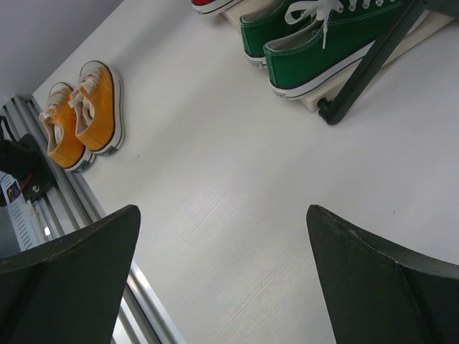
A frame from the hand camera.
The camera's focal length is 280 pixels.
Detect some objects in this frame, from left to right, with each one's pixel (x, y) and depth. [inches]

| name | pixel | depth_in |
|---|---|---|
| yellow sneaker | [59, 120] | 20.3 |
| yellow sneaker | [97, 99] | 20.3 |
| green sneaker | [272, 21] | 14.4 |
| green sneaker | [343, 31] | 12.9 |
| beige shoe rack | [434, 21] | 14.1 |

